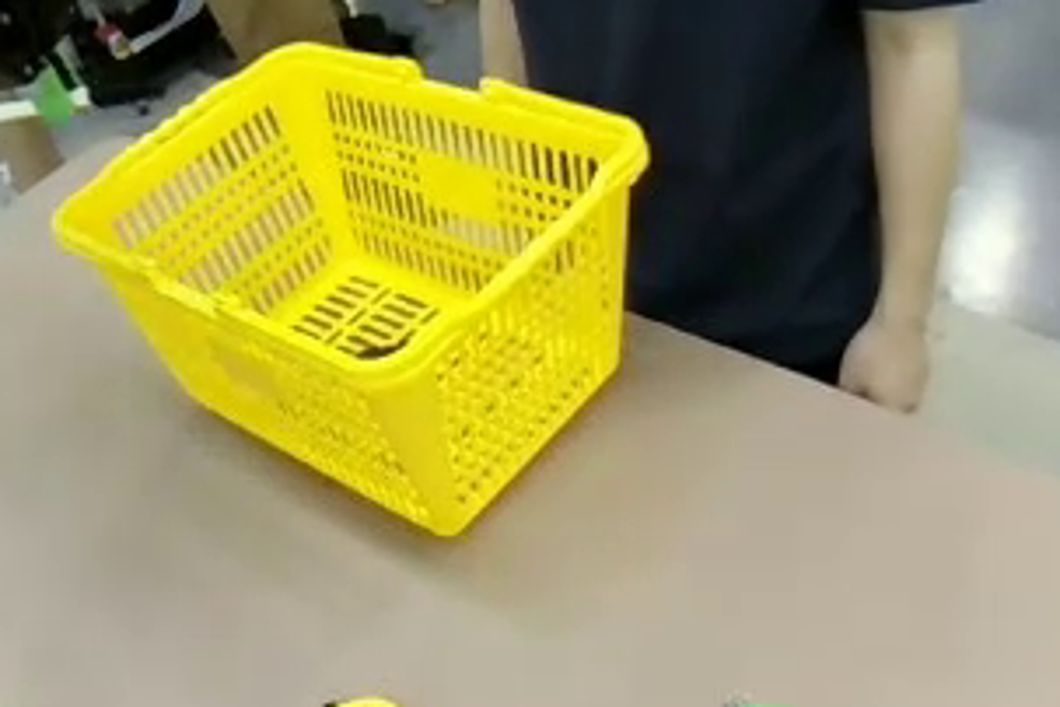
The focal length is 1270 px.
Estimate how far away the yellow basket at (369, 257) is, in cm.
92.9
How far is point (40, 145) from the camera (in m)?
2.812
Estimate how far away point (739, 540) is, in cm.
74.0
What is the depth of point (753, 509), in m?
0.755
